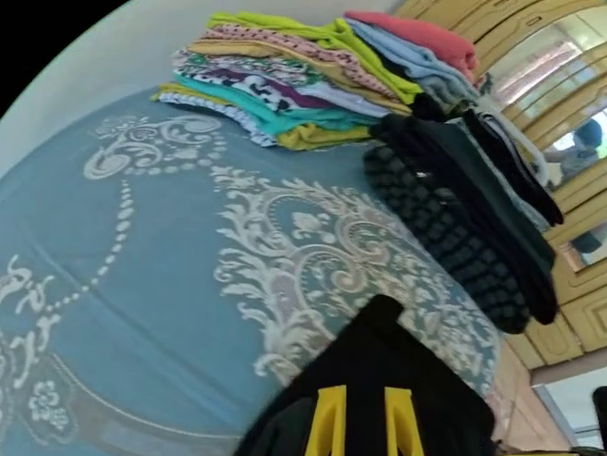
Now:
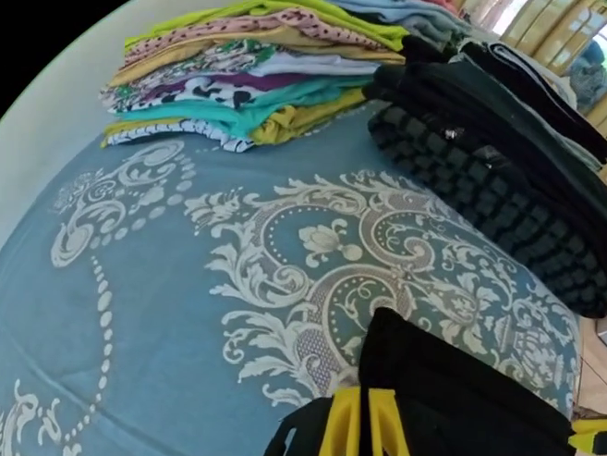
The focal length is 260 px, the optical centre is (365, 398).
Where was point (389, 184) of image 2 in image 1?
[367, 202]
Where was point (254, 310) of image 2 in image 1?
[247, 252]
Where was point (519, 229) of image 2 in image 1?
[458, 254]
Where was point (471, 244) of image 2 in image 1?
[418, 258]
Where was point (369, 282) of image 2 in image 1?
[335, 259]
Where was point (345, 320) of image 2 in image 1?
[312, 278]
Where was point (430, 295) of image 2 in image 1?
[378, 281]
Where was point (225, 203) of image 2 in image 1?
[244, 178]
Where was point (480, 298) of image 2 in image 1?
[418, 294]
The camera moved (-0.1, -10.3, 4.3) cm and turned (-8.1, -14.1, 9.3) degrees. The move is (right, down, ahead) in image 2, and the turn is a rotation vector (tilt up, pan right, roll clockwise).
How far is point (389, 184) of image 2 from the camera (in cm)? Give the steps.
In image 1: (367, 202)
Lens distortion: too large to triangulate
Depth by eye ≈ 26.0 cm
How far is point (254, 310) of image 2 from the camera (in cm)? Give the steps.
In image 1: (247, 252)
Lens distortion: too large to triangulate
Depth by eye ≈ 21.0 cm
